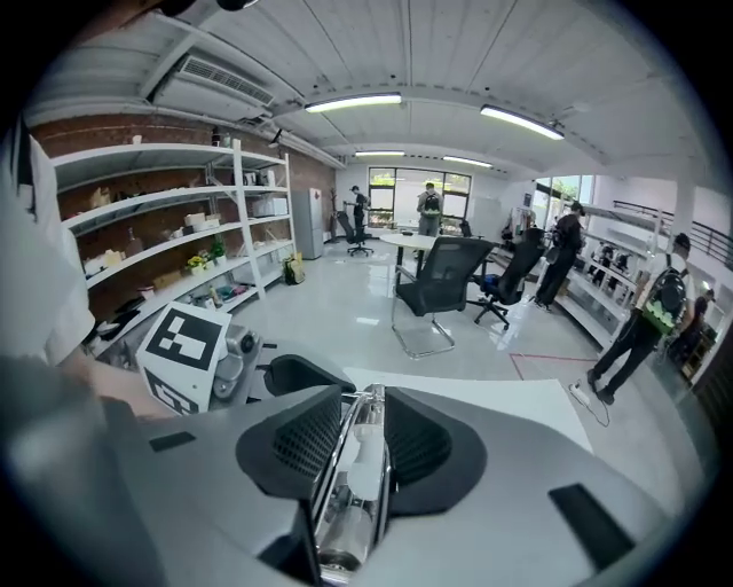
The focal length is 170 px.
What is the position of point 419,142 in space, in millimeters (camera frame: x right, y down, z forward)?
(1200, -3341, 2858)

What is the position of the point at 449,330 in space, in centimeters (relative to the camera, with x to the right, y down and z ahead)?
(98.1, 34.9, 184.7)

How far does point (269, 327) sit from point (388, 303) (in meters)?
1.544

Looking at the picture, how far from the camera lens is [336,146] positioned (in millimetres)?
3255

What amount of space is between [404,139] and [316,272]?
340.5cm

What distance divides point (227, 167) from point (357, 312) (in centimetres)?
271.4

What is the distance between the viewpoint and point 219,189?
1.303 m

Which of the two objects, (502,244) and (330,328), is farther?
(502,244)

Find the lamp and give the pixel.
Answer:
[354, 488]

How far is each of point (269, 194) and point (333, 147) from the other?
2312mm

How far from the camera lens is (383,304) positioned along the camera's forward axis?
2.339 metres

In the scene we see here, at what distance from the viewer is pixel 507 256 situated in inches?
177.41

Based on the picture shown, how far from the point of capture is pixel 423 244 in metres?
1.832

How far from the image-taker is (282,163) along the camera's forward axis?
80.21 inches

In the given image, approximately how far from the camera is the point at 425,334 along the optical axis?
1.807 meters

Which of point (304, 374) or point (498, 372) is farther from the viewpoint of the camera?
point (498, 372)

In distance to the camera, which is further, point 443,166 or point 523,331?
point 443,166

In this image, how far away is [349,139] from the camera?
302.3 cm
